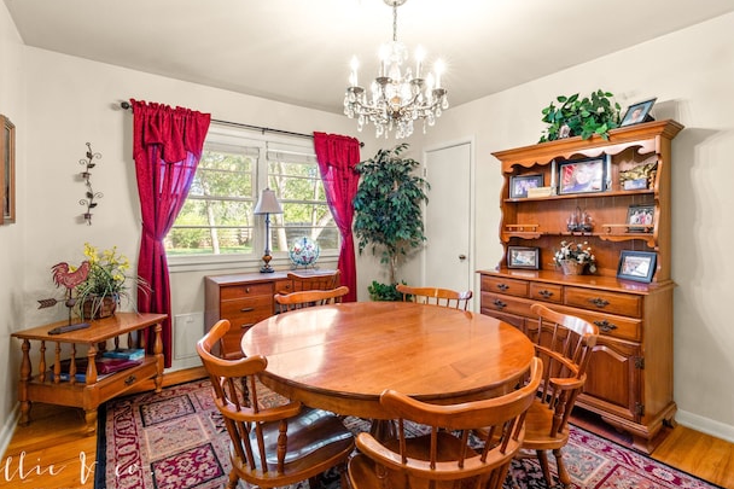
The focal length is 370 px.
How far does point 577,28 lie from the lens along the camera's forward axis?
8.21 ft

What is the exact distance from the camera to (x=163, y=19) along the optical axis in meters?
2.39

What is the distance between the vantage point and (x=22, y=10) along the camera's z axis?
7.46 ft

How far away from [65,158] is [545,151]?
3754 millimetres

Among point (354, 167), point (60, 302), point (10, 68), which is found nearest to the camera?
point (10, 68)

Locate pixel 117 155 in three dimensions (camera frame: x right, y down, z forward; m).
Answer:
(-2.06, -0.74, 3.07)

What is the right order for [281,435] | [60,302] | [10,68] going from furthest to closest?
1. [60,302]
2. [10,68]
3. [281,435]

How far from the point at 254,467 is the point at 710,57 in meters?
3.47

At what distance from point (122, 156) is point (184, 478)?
8.27ft

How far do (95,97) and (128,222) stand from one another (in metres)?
1.02

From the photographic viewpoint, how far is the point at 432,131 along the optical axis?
4.39 m

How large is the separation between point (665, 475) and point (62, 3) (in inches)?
170

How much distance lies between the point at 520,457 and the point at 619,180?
2099mm

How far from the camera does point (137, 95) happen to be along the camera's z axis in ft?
10.3

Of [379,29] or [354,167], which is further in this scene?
[354,167]

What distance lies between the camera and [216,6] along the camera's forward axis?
7.37 feet

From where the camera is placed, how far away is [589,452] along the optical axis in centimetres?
218

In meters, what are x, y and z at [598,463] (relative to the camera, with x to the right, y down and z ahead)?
(1.28, 1.21, 2.08)

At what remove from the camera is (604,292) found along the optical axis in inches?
93.5

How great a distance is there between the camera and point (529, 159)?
10.1 feet

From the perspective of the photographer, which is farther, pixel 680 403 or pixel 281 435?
pixel 680 403

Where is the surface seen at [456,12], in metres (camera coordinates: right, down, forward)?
(0.55, -1.42, 2.28)

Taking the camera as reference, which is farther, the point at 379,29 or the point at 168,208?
the point at 168,208
